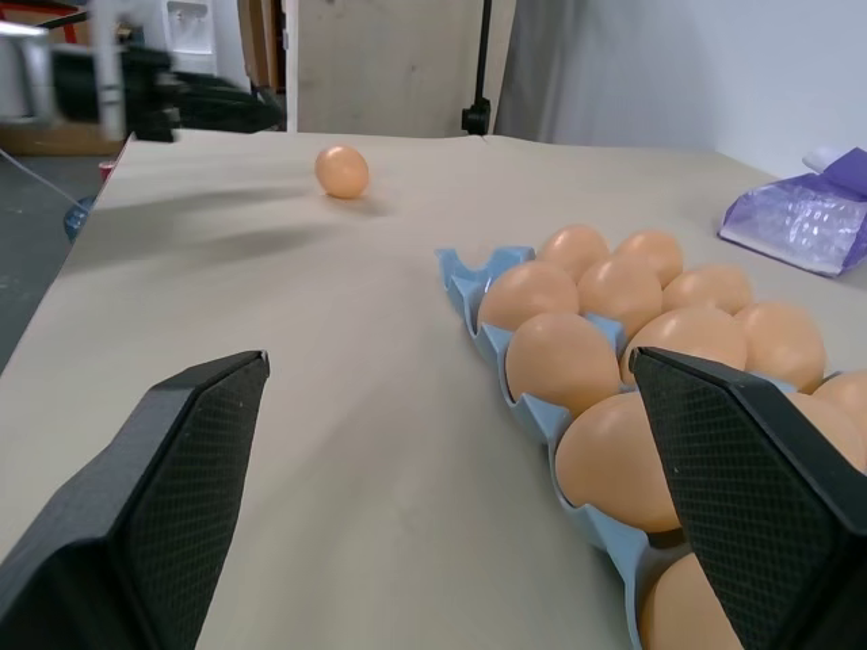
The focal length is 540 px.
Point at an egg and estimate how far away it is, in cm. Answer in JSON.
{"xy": [561, 362], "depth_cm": 19.6}
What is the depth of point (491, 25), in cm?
101.6
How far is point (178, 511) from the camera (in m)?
0.066
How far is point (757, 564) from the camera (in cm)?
6.6
